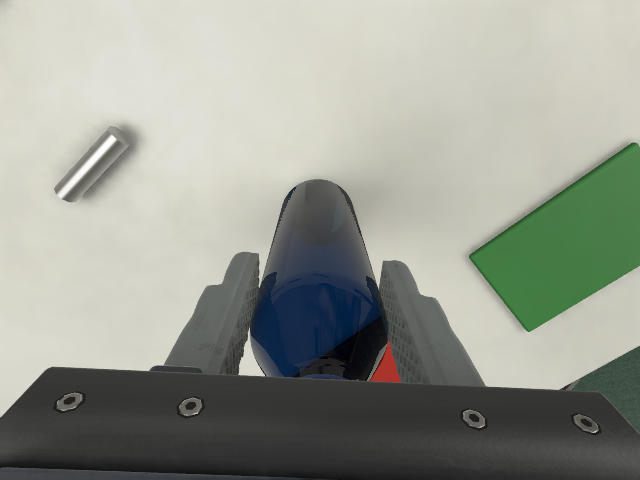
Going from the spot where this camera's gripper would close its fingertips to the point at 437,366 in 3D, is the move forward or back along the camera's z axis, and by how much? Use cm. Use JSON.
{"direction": "back", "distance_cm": 6.4}

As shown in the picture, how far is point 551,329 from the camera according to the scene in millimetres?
311

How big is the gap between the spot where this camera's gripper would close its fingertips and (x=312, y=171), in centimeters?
11.8

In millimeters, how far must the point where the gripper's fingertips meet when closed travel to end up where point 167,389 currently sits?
98

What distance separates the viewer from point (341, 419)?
0.216 feet

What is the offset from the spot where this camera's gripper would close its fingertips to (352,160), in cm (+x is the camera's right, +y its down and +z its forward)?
(2.2, -7.1, 9.6)

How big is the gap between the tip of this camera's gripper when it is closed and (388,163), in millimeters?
128

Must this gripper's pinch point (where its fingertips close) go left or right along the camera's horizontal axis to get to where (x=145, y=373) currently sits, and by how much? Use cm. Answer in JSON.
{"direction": "left", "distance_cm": 3.3}

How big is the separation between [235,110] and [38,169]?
14.6cm

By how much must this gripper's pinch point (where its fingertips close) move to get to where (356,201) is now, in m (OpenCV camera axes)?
(0.026, -0.044, 0.107)

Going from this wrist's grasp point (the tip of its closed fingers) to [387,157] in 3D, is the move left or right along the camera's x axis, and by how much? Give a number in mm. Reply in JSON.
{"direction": "right", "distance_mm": 46}

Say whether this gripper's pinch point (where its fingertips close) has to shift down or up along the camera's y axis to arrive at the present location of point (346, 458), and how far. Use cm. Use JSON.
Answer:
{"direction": "down", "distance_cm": 1.8}

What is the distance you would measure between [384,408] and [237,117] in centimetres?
22.2

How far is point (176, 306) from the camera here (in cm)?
30.5

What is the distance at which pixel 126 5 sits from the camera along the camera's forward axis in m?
0.225

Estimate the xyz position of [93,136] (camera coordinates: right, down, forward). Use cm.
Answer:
(-15.3, -7.0, 25.5)

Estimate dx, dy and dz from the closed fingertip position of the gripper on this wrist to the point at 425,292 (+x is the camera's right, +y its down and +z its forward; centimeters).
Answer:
(8.4, 2.6, 13.5)

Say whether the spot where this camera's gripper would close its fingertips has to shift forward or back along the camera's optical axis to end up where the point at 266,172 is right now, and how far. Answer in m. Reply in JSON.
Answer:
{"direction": "forward", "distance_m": 0.100}

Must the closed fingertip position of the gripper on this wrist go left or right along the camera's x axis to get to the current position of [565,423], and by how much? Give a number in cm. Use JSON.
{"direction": "right", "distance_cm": 4.5}

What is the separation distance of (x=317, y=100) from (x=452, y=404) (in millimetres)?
214
